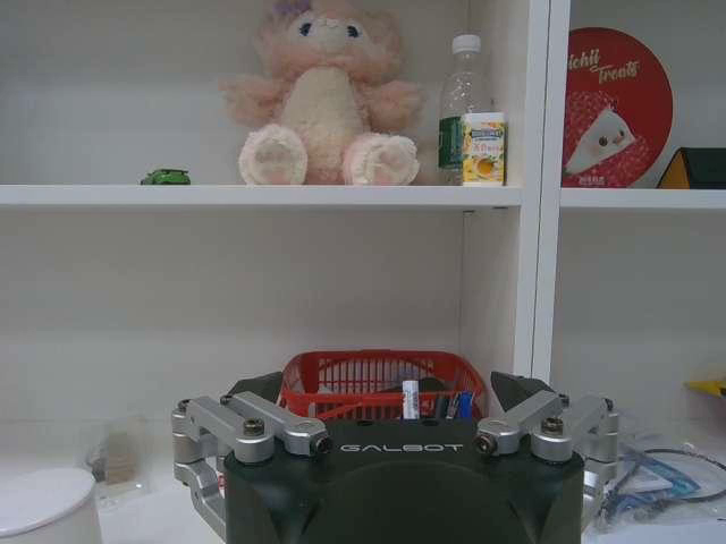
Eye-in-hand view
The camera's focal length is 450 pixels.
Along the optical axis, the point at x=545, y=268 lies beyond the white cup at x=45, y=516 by 11.1 centimeters.
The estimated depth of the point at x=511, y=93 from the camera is 46.4 centimeters.
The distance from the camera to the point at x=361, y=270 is 68.1 centimeters.
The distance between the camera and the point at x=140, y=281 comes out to 67.7 centimeters.
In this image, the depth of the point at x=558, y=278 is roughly 68.8 centimeters.
